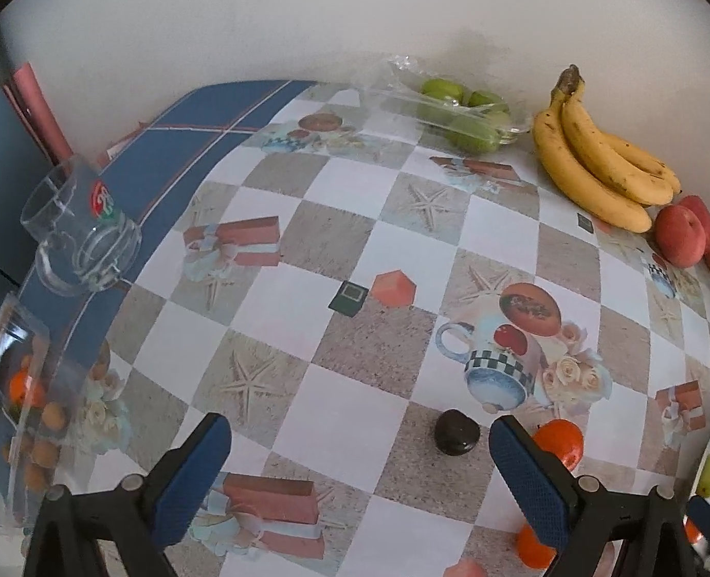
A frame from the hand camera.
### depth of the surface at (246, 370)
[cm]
19.9 centimeters

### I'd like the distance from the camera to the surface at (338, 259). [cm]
23.8 centimeters

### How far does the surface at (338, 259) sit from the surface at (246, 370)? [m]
0.104 meters

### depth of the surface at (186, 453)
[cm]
7.2 centimeters

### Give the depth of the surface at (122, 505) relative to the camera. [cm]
4.6 centimeters

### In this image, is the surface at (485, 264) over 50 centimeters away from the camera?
no

